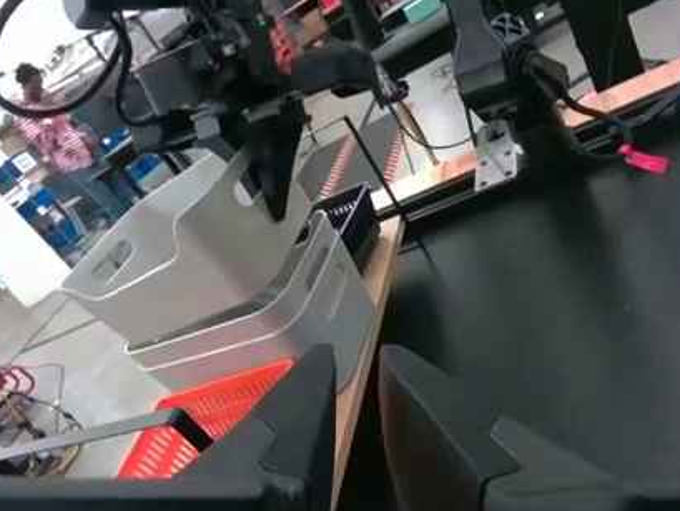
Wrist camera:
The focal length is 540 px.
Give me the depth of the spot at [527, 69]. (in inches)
21.4 in
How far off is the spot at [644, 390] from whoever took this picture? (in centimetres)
34.9 cm
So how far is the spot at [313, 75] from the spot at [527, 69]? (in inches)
11.5 in
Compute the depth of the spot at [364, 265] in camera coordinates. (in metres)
0.569 m
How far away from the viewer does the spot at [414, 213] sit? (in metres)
0.682 m
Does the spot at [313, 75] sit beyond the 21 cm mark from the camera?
yes
